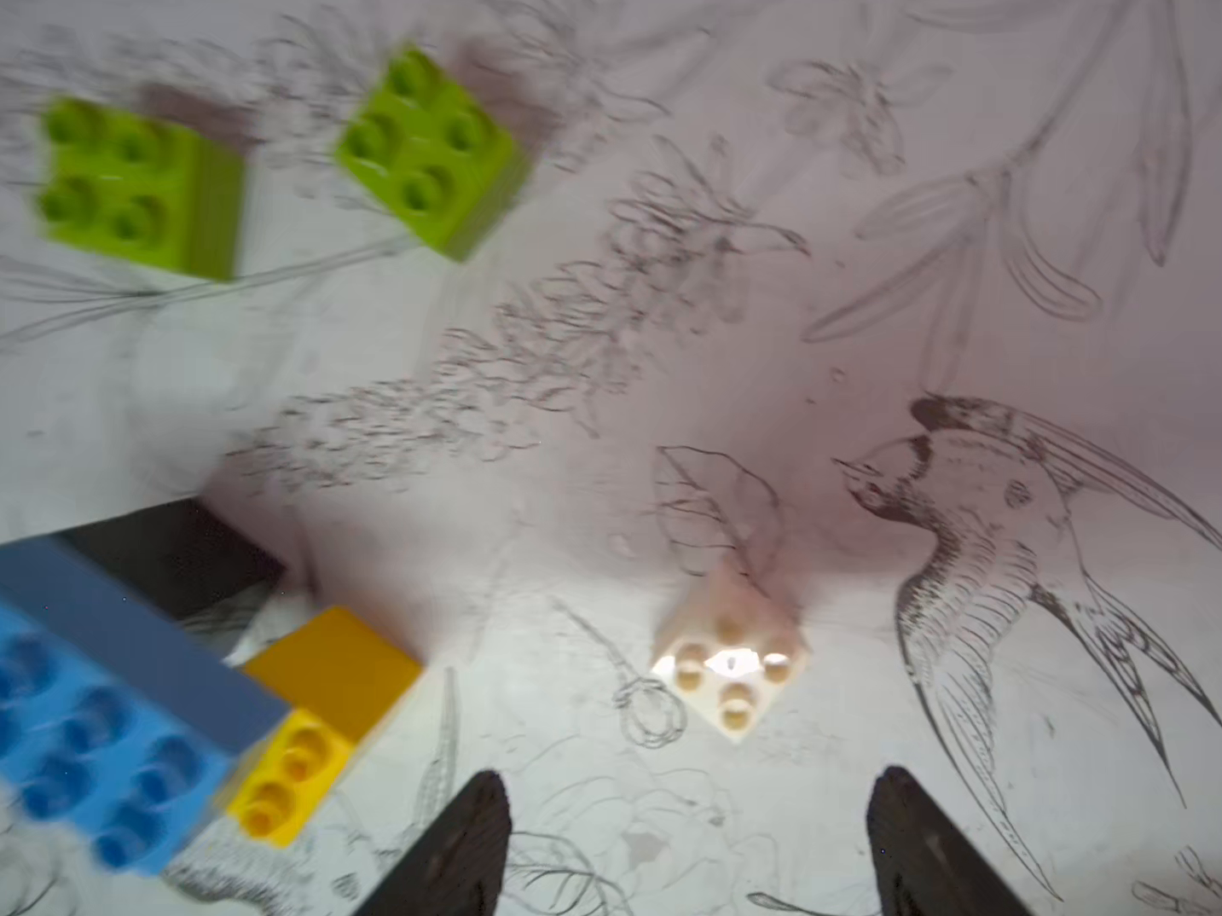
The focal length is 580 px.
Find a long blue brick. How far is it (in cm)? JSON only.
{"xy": [34, 571], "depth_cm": 11.7}
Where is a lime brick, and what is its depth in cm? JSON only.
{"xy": [142, 194], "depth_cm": 13.4}
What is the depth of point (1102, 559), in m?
0.169
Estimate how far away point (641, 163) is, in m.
0.153
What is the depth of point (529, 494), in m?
0.164
